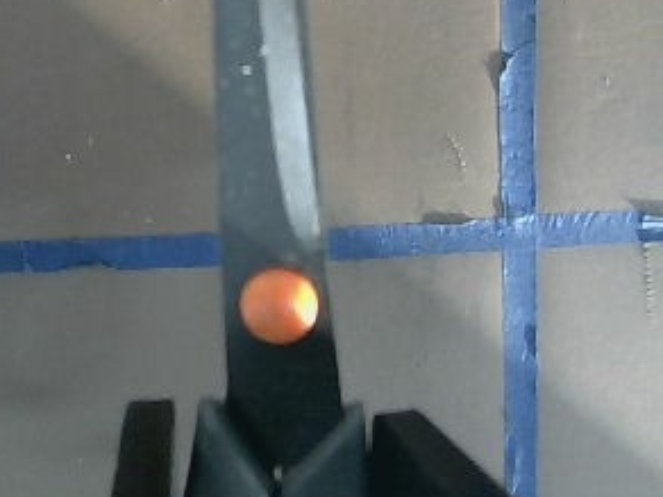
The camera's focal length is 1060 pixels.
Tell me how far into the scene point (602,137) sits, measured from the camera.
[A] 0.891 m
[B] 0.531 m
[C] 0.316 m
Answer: [C] 0.316 m
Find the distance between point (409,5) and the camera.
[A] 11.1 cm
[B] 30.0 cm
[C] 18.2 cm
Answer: [B] 30.0 cm
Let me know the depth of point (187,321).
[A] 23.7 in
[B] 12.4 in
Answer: [B] 12.4 in
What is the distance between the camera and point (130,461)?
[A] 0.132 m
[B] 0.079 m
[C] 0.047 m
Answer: [A] 0.132 m
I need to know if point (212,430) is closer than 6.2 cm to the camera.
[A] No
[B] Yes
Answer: [A] No
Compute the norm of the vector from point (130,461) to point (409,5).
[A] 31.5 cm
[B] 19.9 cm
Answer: [B] 19.9 cm
